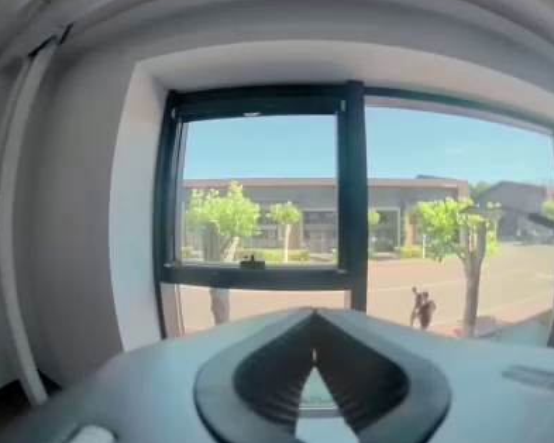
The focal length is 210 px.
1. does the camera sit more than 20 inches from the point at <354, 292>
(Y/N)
Y
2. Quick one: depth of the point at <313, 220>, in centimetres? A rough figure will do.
89 centimetres
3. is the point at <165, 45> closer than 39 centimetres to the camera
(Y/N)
N
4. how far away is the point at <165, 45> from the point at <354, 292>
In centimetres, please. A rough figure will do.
115 centimetres
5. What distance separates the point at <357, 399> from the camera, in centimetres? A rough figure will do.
7 centimetres
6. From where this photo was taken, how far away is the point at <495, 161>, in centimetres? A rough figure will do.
72 centimetres
